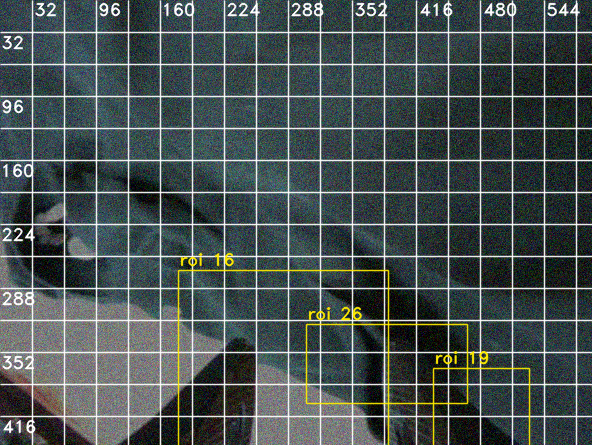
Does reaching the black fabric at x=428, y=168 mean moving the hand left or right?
right
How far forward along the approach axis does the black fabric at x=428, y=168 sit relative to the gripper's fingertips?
approximately 64 millimeters
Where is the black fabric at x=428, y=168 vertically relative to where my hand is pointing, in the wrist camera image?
23 millimeters up
